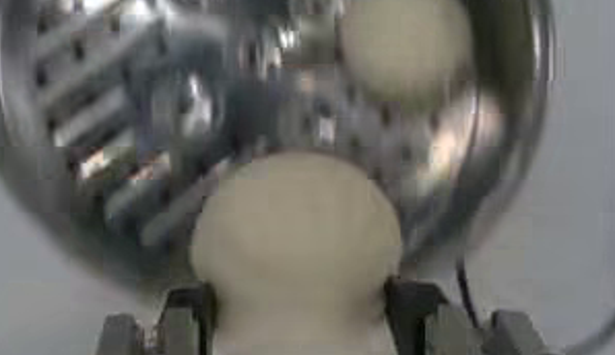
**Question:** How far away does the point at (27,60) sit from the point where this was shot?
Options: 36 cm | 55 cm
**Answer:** 36 cm

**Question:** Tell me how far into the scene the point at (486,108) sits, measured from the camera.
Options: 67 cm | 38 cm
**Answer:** 38 cm

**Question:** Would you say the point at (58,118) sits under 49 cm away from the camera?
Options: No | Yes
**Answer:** Yes

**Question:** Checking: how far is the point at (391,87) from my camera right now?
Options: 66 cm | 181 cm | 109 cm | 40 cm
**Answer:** 40 cm

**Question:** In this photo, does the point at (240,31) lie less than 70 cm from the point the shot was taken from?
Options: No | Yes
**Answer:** Yes

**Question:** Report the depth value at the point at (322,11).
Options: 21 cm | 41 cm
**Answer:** 41 cm

